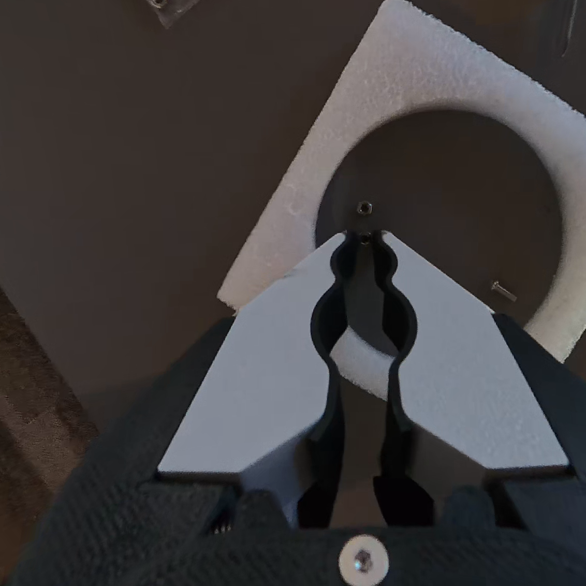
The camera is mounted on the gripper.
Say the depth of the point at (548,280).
140 mm
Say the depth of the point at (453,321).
89 mm
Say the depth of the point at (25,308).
179 mm
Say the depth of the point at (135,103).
158 mm
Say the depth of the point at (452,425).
68 mm
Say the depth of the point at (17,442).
1468 mm
